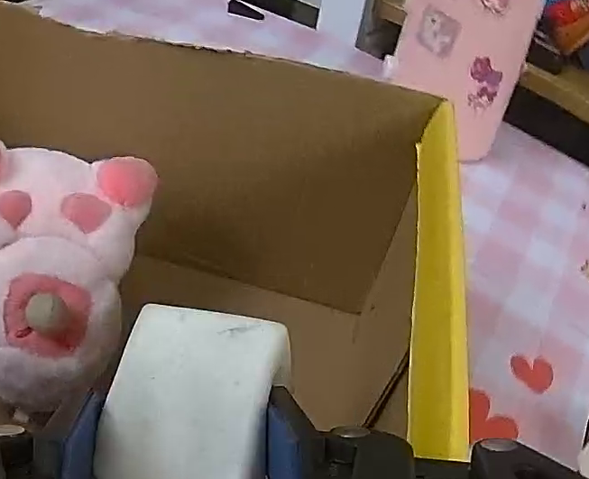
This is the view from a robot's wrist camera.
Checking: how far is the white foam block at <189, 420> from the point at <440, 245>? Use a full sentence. The white foam block at <189, 420> and the point at <440, 245> are 0.092 metres apart.
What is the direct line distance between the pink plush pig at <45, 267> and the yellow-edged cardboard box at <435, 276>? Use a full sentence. The real-world distance between the pink plush pig at <45, 267> and the yellow-edged cardboard box at <435, 276> is approximately 0.126 metres.
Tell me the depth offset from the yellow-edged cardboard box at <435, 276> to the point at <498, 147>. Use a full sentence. The distance from the camera to the point at <498, 147> minus the distance to the yellow-edged cardboard box at <435, 276> comes out to 0.301 metres.
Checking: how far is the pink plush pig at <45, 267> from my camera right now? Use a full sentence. The camera is separated from the pink plush pig at <45, 267> by 0.214 metres.
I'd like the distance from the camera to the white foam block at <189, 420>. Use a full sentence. The white foam block at <189, 420> sits 0.129 metres from the camera.
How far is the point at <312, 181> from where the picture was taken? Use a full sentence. The point at <312, 181> lies at roughly 0.273 metres from the camera.
